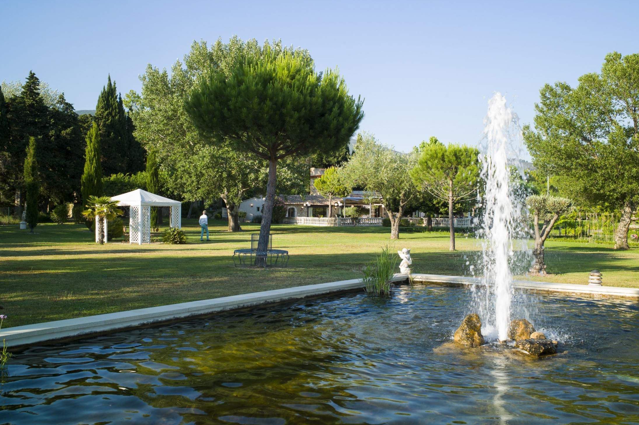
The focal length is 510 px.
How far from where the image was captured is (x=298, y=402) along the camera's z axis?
4853 millimetres

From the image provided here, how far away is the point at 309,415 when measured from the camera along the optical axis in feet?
14.9

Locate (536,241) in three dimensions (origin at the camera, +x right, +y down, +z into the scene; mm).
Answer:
(6375, 861, 14703)

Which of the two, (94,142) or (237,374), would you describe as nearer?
(237,374)

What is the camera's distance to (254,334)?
7373mm

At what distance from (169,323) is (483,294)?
6.82 meters

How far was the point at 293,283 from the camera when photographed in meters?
11.7

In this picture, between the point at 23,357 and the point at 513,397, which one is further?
the point at 23,357

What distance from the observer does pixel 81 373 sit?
18.4ft

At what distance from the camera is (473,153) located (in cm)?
2884

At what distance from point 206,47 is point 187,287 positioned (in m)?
30.1

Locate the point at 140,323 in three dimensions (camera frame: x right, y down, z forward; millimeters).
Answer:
(-2648, 1647, 7521)

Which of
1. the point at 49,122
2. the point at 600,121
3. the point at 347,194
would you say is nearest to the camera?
the point at 600,121

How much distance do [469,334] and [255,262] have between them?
940 cm

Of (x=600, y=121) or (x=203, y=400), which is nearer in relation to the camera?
(x=203, y=400)

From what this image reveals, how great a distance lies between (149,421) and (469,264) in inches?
573

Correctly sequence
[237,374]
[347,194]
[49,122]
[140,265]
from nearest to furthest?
[237,374] → [140,265] → [49,122] → [347,194]

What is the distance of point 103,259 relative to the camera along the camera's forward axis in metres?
17.0

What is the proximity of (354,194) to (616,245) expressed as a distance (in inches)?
1637

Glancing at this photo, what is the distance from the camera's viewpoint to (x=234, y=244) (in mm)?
25119

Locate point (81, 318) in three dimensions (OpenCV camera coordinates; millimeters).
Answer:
(-3326, 1480, 7151)

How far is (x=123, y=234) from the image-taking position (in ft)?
93.5

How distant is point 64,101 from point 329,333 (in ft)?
179
